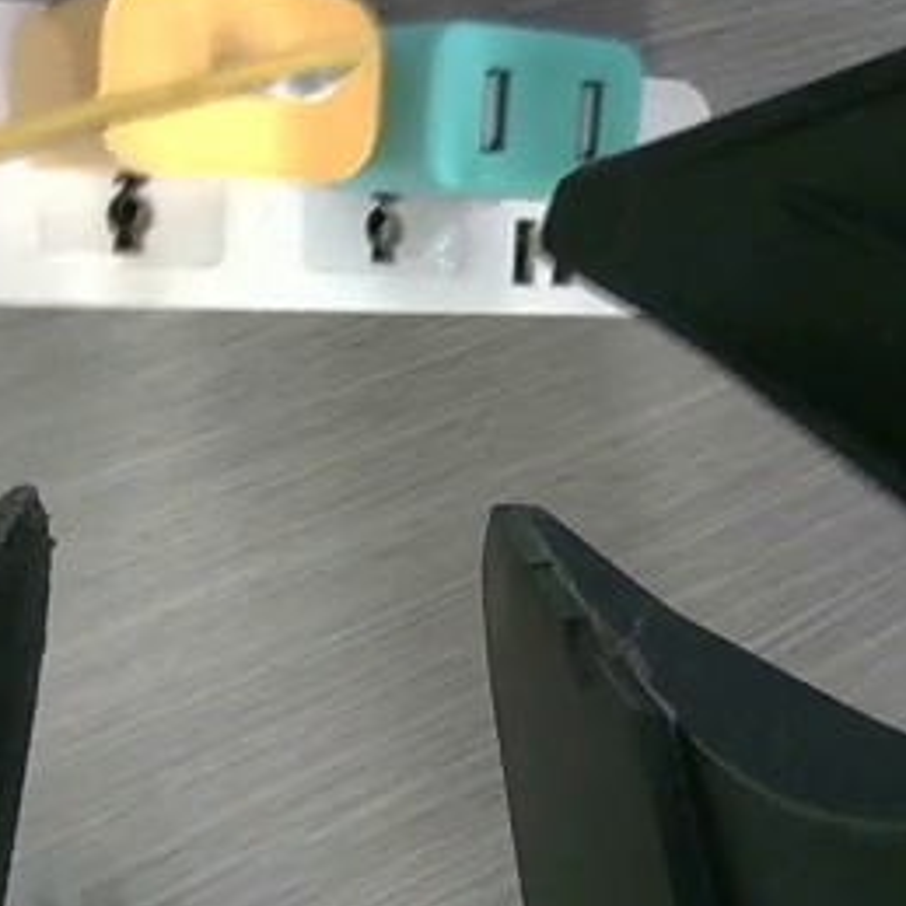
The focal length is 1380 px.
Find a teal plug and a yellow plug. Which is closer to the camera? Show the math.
Teal plug: pixel (494, 110), depth ≈ 20.7 cm
Yellow plug: pixel (152, 29), depth ≈ 18.3 cm
Comparison: 18.3 < 20.7
Closer: yellow plug
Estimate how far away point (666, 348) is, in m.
0.325
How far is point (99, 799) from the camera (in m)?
0.270
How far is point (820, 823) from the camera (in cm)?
6.1
